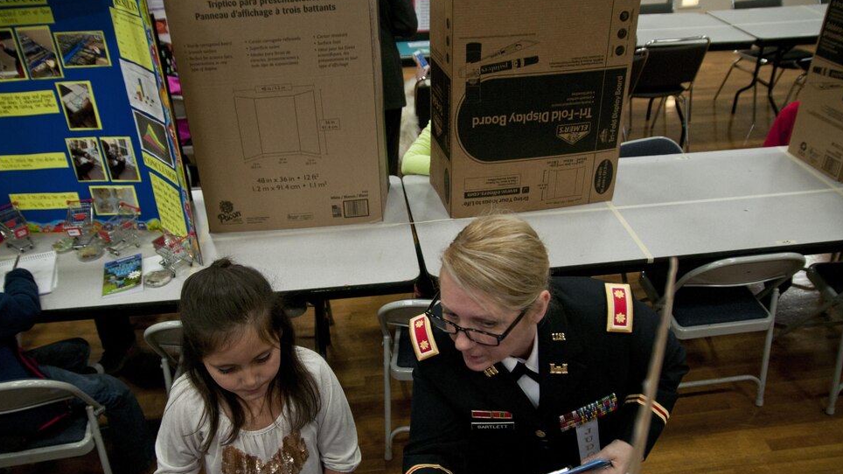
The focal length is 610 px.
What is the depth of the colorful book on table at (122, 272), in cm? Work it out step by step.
Endpoints: (141, 254), (103, 295)
Physical size ~ 19.3 cm
Size in pixels = sqrt((141 - 103)**2 + (295 - 254)**2) = 56 px
Distance from the camera = focal length * physical size / size in pixels = 610 * 19.3 / 56 = 210.2 cm
